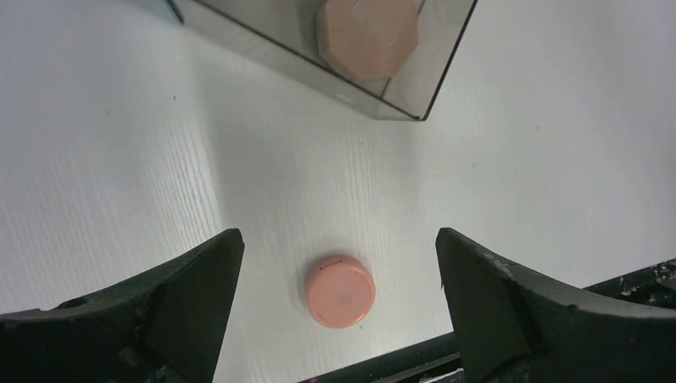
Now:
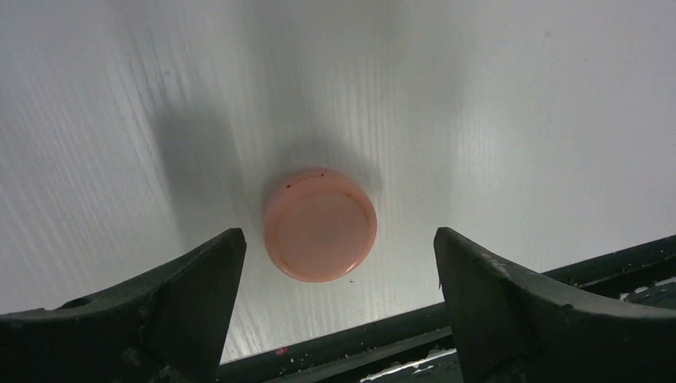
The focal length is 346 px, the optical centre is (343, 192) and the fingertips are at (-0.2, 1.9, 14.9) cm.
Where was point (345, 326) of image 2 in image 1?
[358, 360]
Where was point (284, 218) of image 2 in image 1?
[319, 288]
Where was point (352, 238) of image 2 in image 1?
[360, 299]
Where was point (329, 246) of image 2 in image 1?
[346, 305]
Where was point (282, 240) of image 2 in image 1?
[318, 302]
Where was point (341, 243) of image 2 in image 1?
[353, 302]
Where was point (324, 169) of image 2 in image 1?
[342, 257]
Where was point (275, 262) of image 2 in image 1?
[313, 316]
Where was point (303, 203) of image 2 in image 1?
[329, 278]
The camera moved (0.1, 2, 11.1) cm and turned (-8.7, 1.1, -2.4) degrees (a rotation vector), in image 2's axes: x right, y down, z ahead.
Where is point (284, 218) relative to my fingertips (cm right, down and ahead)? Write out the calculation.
Match in image 1: (319, 288)
Lens distortion: small
Without the rotation = (319, 288) rotated by (8.7, -1.1, 2.4) degrees = (310, 232)
Shift in x = 310 - 284 = 26 px
Pixels from centre = 310 - 343 = -33 px
Depth = (focal length * move right - pixels from centre * move ahead) / shift = (346 * 0.1 - (-33) * 11.1) / 26 = (34.6 - (-366.3)) / 26 = 400.9 / 26 = 15.4 cm
Right of the camera = (x - centre x) * depth / focal length = (284 - 343) * 15.4 / 346 = -2.6 cm
Down from the camera = (y - centre y) * depth / focal length = (218 - 192) * 15.4 / 346 = 1.2 cm
From the fingertips = (right, down, depth) - fingertips = (-2.6, 1.2, 15.4) - (-0.2, 1.9, 14.9) = (-2.4, -0.7, 0.5) cm
Between the fingers? maybe
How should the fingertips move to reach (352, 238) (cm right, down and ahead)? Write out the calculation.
Match in image 1: (360, 299)
Lens distortion: small
Without the rotation = (360, 299) rotated by (8.7, -1.1, 2.4) degrees = (350, 244)
Shift in y = 244 - 238 = 6 px, too small to triangulate
Depth: about 16.6 cm
Right of the camera = (x - centre x) * depth / focal length = (352 - 343) * 16.6 / 346 = 0.4 cm
Down from the camera = (y - centre y) * depth / focal length = (238 - 192) * 16.6 / 346 = 2.2 cm
From the fingertips = (right, down, depth) - fingertips = (0.4, 2.2, 16.6) - (-0.2, 1.9, 14.9) = (0.6, 0.3, 1.7) cm
Between the fingers? maybe
